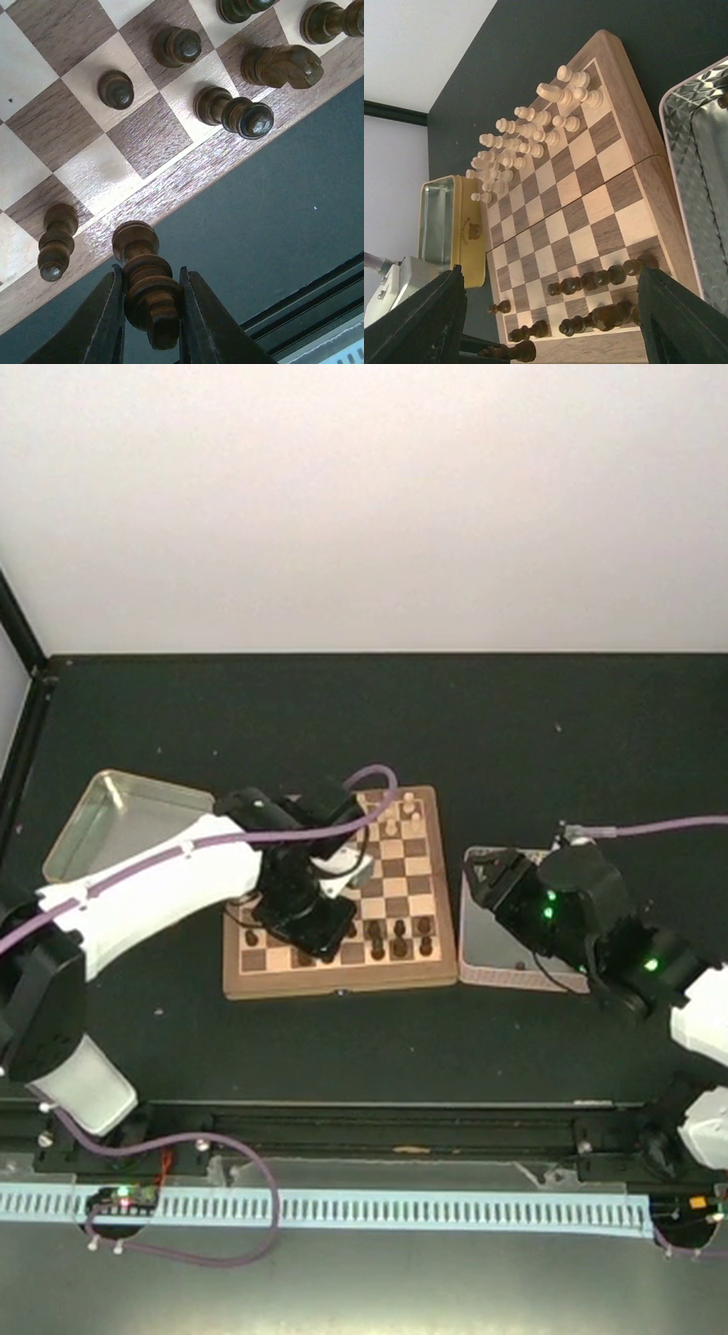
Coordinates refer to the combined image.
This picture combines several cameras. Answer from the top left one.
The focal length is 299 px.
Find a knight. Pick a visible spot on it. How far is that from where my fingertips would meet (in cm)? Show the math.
Where the fingertips would meet: pixel (154, 286), depth: about 9.6 cm
Knight: pixel (281, 66), depth: about 11.0 cm
Forward = object depth - fingertip depth = 11.0 - 9.6 = 1.4 cm
Right of the fingertips: about 4.8 cm
Down from the fingertips: about -7.7 cm
Distance = sqrt(forward^2 + right^2 + down^2) = sqrt(1.4^2 + 4.8^2 + (-7.7)^2) = 9.2 cm
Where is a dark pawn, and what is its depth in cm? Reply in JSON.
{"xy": [56, 243], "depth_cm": 12.0}
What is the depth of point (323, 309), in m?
0.249
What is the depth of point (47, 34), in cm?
11.6
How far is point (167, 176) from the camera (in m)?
0.150
